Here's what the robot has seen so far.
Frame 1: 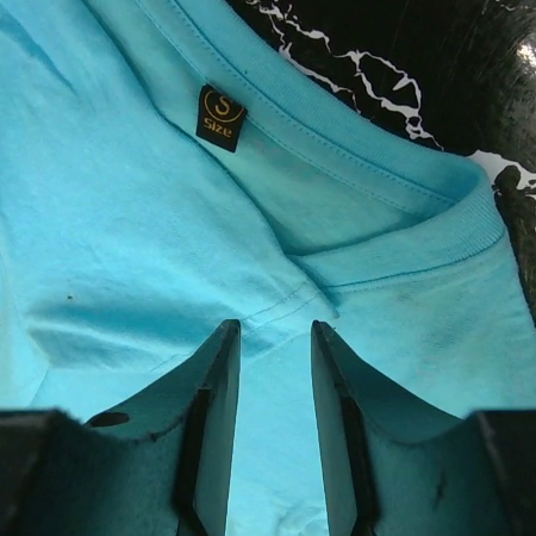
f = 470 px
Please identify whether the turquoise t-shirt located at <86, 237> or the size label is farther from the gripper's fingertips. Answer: The turquoise t-shirt
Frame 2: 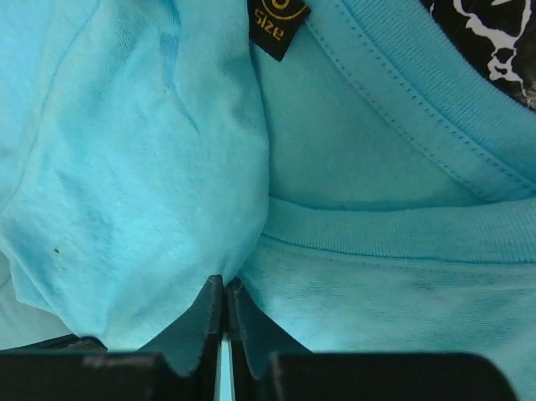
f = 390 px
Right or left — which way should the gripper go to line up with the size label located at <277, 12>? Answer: Right
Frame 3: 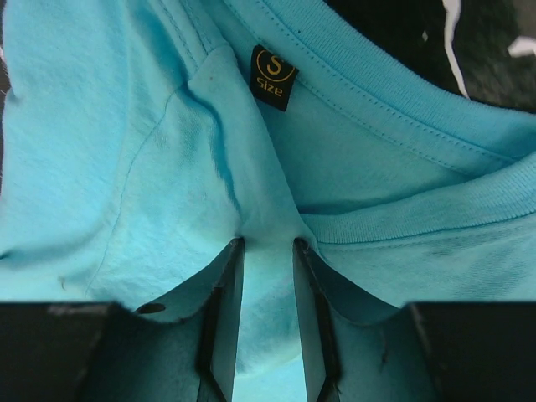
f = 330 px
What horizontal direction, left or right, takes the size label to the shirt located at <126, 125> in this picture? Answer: Left
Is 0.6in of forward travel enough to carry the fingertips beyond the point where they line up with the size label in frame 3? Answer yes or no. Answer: No
